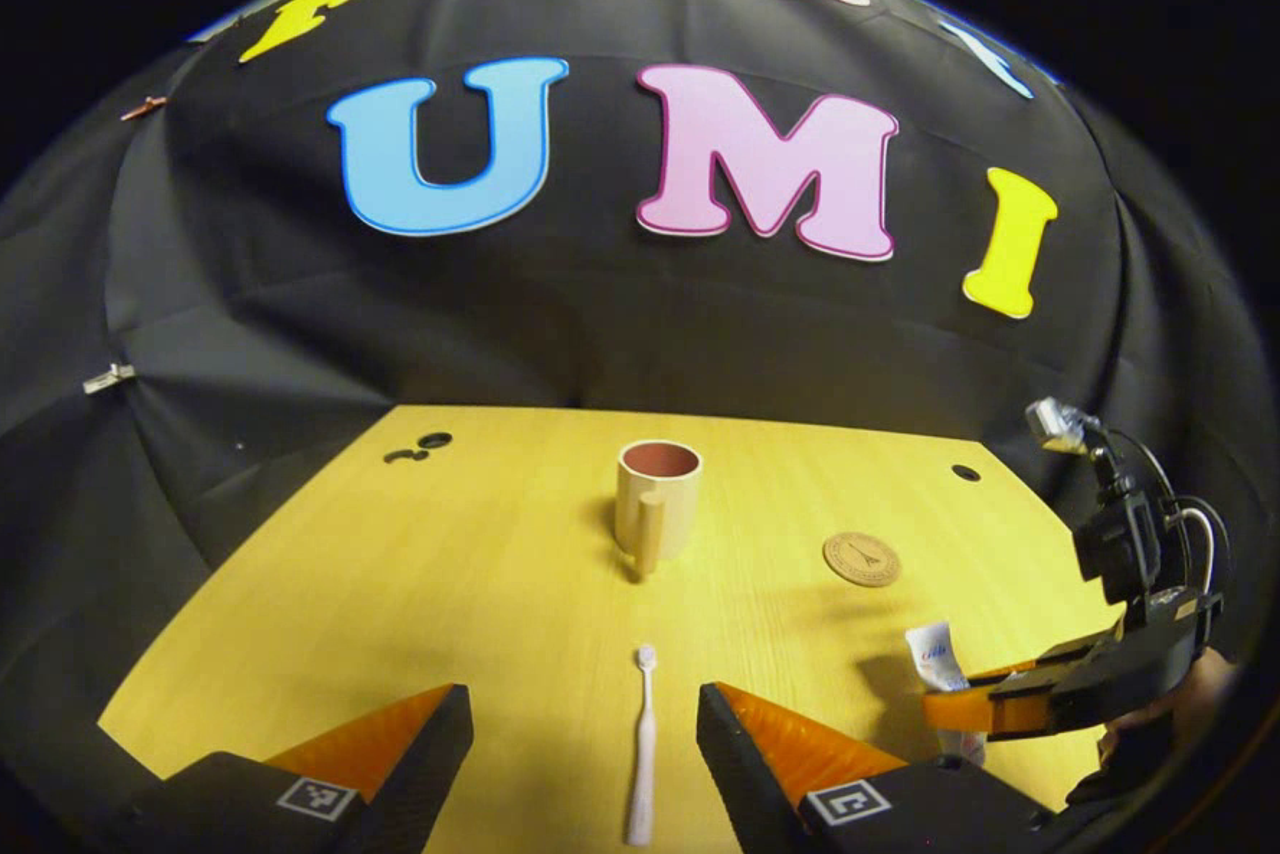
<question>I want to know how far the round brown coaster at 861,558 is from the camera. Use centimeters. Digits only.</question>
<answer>41.0</answer>
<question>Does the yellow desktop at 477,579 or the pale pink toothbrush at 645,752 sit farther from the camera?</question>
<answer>yellow desktop</answer>
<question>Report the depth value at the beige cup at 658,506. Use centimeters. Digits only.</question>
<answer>35.5</answer>
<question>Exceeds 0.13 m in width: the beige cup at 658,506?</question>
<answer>nope</answer>
